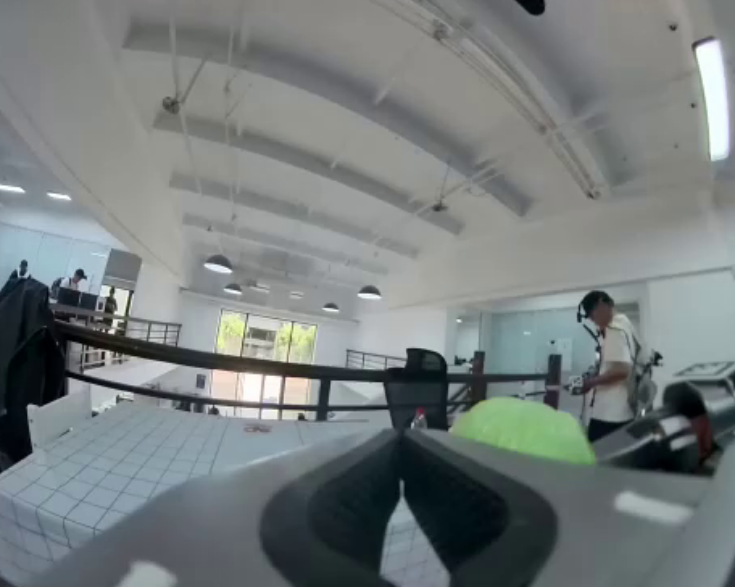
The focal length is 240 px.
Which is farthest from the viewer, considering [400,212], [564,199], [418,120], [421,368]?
[400,212]

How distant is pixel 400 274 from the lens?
6303mm

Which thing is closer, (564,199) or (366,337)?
(564,199)

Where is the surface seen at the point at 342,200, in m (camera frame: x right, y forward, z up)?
(-0.494, 4.557, 1.782)

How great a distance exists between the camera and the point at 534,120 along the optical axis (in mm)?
1974

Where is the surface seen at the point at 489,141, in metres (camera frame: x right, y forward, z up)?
(1.507, 2.629, 1.990)

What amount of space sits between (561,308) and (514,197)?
2908 millimetres

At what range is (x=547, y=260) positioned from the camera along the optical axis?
3355mm

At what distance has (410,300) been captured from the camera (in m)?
5.734

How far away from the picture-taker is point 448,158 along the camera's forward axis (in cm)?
293.6

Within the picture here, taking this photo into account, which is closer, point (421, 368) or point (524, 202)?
point (421, 368)

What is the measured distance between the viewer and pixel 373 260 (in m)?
6.428

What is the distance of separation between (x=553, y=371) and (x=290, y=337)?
584.1cm

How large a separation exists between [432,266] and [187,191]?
17.729 feet

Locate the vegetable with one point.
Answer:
[524,426]

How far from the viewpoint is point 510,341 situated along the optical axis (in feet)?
17.064

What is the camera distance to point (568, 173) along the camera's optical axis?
8.524 feet

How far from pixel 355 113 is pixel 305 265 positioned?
4.685 m
